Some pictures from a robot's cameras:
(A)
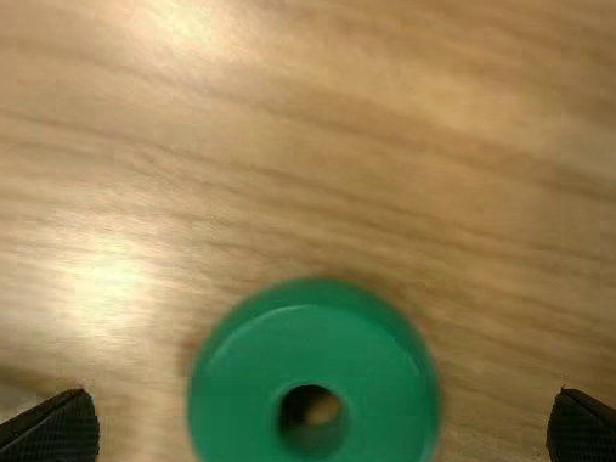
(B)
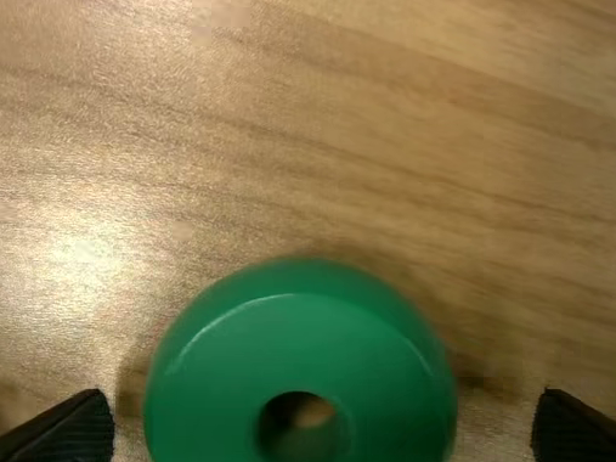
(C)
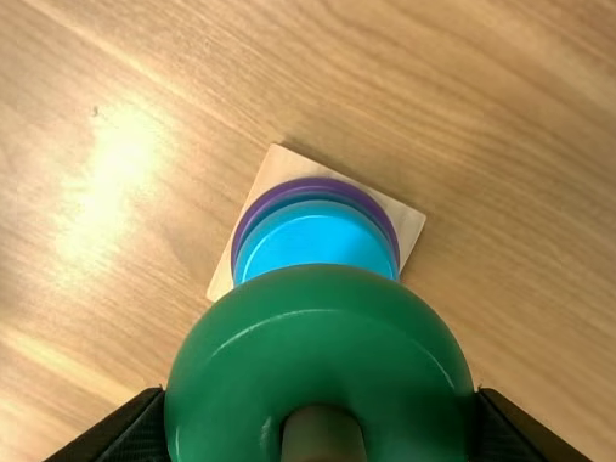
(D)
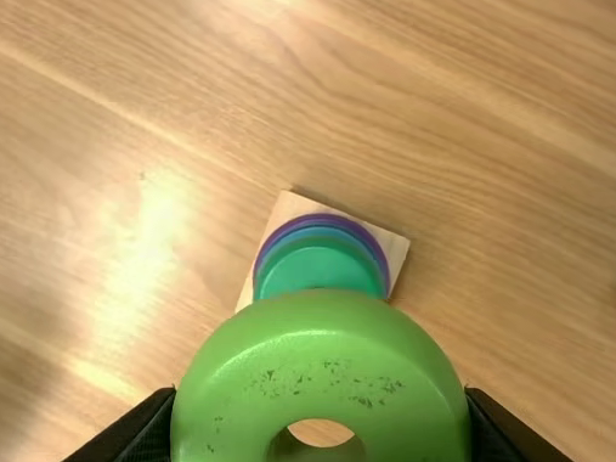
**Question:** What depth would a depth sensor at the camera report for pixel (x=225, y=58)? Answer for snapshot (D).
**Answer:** 11.7 inches

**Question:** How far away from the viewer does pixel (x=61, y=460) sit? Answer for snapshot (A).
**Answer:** 3.3 inches

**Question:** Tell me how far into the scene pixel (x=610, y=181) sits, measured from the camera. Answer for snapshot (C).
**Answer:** 9.5 inches

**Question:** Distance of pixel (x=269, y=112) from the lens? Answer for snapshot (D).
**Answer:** 11.7 inches

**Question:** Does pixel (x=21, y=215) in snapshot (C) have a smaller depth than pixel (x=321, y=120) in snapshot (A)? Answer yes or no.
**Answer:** no

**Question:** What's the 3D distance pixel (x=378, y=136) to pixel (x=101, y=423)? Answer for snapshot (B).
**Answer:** 3.1 inches

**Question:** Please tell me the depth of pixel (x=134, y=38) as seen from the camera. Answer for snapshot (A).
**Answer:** 4.7 inches

